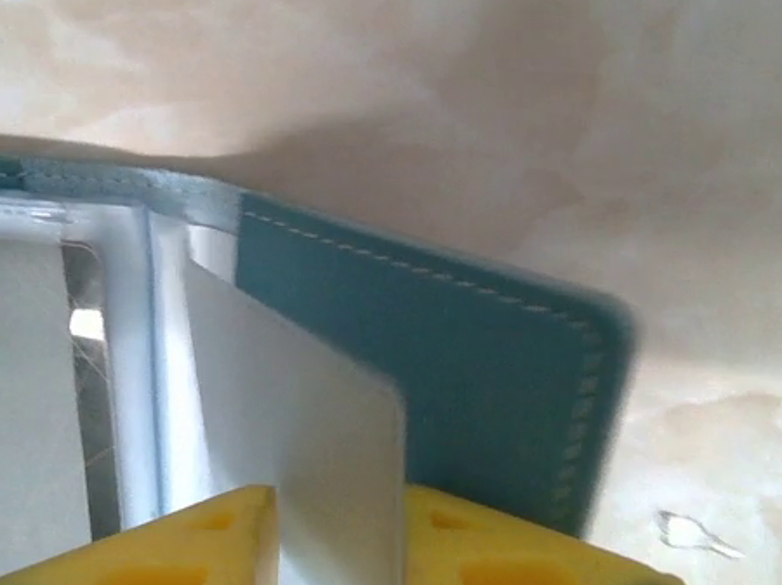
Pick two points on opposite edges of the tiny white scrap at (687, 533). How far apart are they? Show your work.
Actual size ≈ 1.4 cm
Edges: (657, 525), (734, 546)
Size in pixels = √((734 - 657)² + (546 - 525)²) = 80 px
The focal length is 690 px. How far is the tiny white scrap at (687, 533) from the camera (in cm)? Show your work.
Distance = focal length × actual size / size in pixels = 690 × 1.4 / 80 = 12.1 cm
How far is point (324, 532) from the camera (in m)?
0.09
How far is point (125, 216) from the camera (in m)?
0.11
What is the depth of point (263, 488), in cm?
8.7
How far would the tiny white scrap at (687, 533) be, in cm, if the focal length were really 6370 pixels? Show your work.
Distance = focal length × actual size / size in pixels = 6370 × 1.4 / 80 = 111.5 cm
